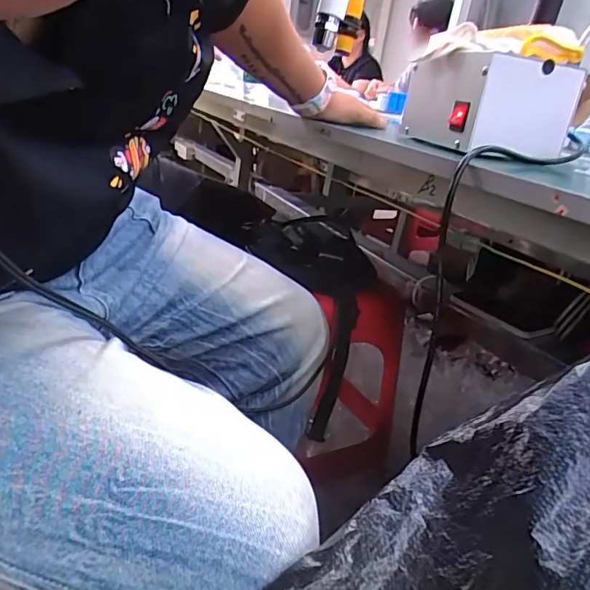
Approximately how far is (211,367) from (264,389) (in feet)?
0.256

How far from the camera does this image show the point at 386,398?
3.249ft

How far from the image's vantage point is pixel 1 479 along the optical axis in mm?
253

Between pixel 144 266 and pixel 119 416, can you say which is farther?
pixel 144 266

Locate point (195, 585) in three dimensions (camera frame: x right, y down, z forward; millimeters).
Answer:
(-51, 150, 257)

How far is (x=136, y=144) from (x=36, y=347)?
14.3cm

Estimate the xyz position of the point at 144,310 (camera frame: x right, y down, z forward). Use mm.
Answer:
(-154, 16, 508)

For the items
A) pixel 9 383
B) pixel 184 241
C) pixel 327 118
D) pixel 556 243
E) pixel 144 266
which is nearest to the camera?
pixel 9 383

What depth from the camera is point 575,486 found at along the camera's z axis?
9.68 inches

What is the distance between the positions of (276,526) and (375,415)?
0.784m

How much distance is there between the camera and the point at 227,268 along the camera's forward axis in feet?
1.989

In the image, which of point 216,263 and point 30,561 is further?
point 216,263

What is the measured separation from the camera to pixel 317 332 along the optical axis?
25.88 inches

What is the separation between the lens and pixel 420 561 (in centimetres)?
26.5

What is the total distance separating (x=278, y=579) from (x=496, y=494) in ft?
0.413

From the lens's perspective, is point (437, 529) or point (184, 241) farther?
point (184, 241)

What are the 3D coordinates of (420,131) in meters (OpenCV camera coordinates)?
(0.154, -0.201, 0.613)

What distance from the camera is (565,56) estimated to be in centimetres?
54.2

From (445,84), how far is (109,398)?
0.509 metres

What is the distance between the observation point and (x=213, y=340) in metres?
0.584

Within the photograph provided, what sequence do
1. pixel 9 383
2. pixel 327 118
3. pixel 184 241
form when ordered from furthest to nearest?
pixel 327 118 > pixel 184 241 > pixel 9 383

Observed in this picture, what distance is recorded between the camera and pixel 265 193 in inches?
59.29

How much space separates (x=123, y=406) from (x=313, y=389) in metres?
0.411
